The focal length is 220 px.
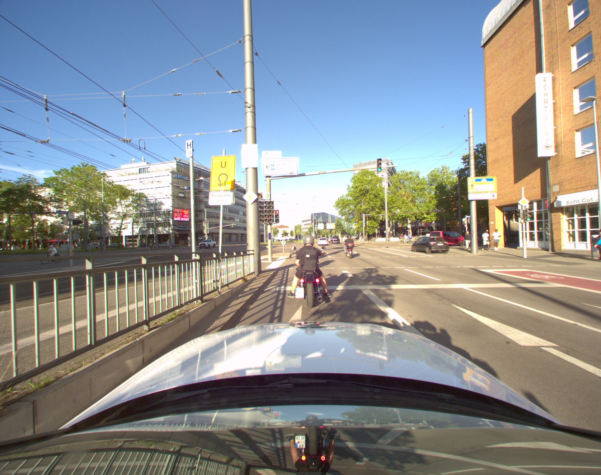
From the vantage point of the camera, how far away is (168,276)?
3296 mm

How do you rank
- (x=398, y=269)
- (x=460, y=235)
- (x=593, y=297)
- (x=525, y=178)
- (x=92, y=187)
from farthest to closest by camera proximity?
(x=92, y=187) → (x=460, y=235) → (x=525, y=178) → (x=398, y=269) → (x=593, y=297)

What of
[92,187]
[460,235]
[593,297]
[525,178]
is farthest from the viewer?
[92,187]

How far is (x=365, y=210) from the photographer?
63079 millimetres

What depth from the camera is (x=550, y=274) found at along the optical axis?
850 centimetres

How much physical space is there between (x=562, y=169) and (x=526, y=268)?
36.0ft

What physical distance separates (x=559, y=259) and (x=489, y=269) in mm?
6392

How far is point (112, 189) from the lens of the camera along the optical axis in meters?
50.9

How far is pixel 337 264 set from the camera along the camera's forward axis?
12.3m

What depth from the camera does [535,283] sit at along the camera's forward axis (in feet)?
23.1

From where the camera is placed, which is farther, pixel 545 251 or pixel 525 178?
pixel 525 178

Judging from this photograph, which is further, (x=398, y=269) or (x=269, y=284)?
(x=398, y=269)

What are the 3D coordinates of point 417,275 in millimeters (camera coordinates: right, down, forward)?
(4330, 1501, 8668)

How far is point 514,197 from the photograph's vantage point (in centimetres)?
1901

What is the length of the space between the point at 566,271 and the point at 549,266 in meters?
1.64

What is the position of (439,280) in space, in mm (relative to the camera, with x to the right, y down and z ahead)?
(4684, 1498, 7788)

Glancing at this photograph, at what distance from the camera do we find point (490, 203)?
21.4 m

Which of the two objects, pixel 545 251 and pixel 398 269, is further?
pixel 545 251

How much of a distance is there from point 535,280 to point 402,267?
4572 millimetres

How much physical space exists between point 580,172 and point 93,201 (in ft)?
243

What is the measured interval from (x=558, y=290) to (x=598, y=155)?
46.6 feet

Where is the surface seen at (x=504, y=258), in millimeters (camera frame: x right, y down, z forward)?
(13035, 1398, 14643)

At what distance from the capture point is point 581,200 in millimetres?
13952
